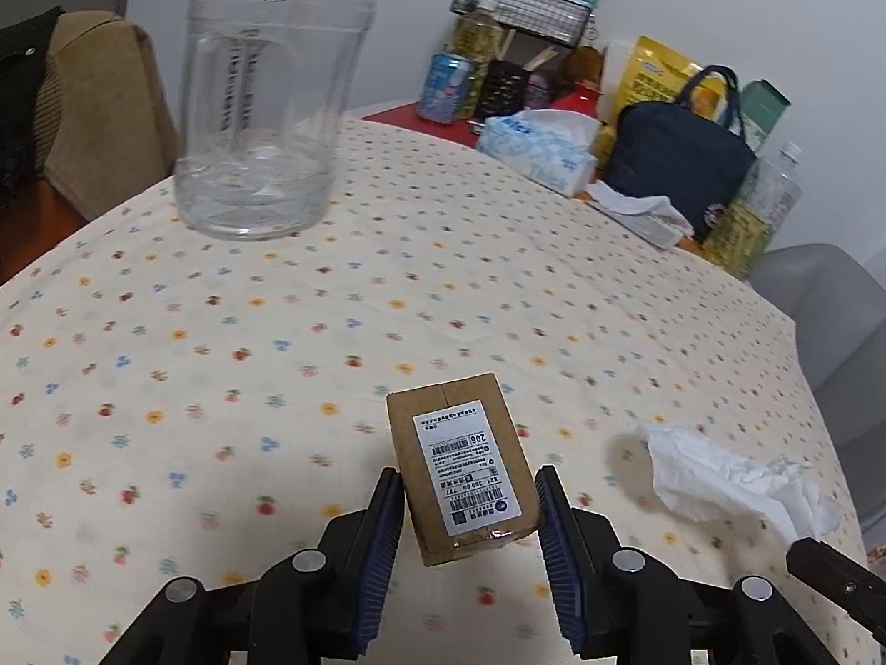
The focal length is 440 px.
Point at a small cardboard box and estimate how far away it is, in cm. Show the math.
Location: (472, 496)
Endpoints: (441, 383), (485, 548)
Span in pixels = sqrt((485 - 441)^2 + (548 - 383)^2) = 171 px
True span: about 4.5 cm
Depth = focal length * true span / span in pixels = 440 * 4.5 / 171 = 11.6 cm
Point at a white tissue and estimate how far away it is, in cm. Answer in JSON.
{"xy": [702, 480], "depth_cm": 17.0}
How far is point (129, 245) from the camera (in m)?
0.21
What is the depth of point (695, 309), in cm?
40.6
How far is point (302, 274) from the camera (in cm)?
24.7
